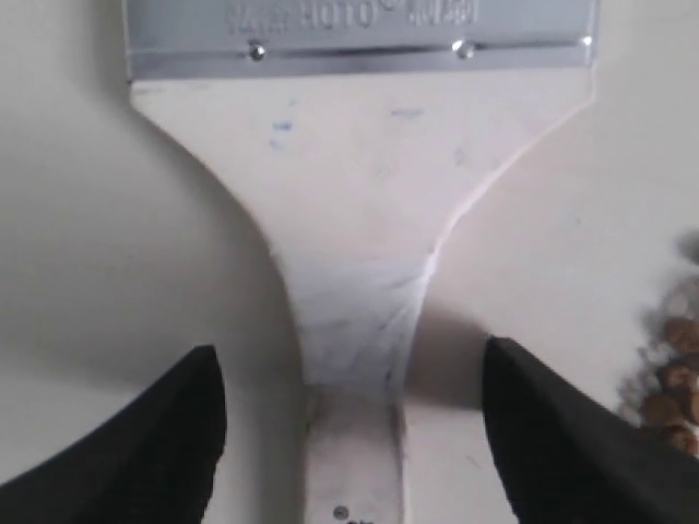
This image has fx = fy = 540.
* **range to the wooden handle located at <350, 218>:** 0.11 meters
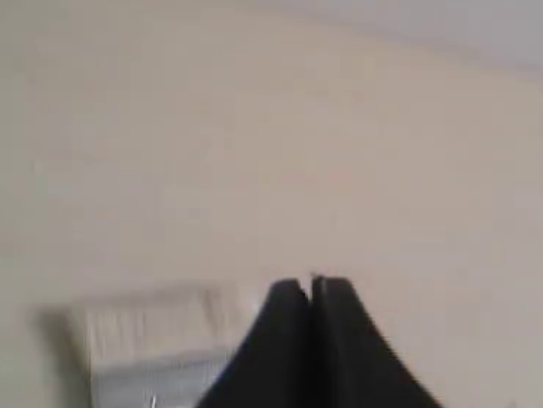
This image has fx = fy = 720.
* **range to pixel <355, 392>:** 0.08 meters
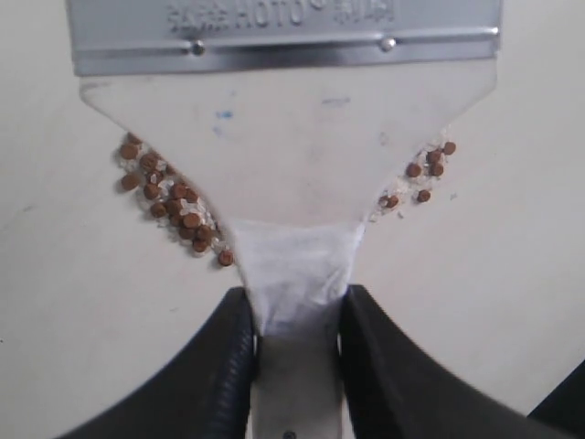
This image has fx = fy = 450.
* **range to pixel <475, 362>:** 0.30 meters
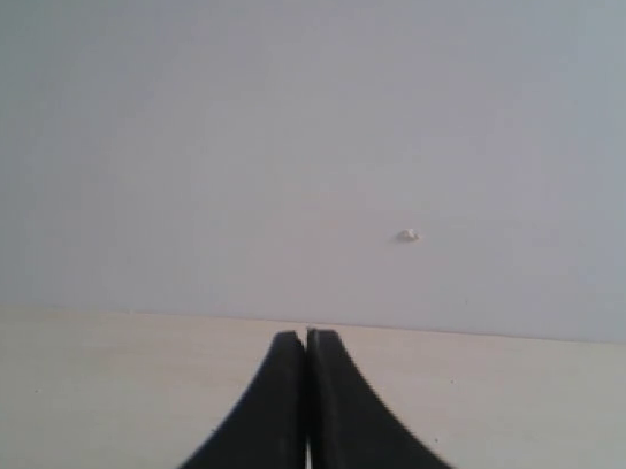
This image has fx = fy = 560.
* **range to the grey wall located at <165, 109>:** 0.59 meters
